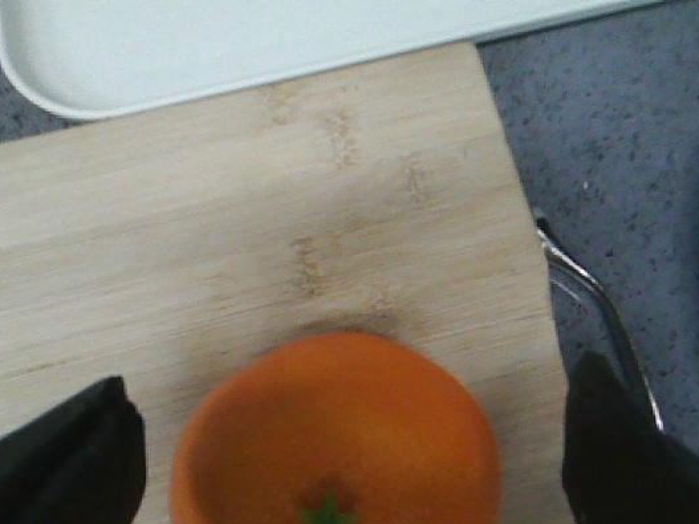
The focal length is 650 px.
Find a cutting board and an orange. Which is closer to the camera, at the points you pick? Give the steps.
Cutting board: pixel (154, 246), depth ≈ 19.5 cm
Orange: pixel (334, 490), depth ≈ 12.7 cm
Compare the depths: 12.7 < 19.5
Answer: orange
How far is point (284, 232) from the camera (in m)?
0.196
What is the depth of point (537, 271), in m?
0.194
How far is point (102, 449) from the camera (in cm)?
9.1
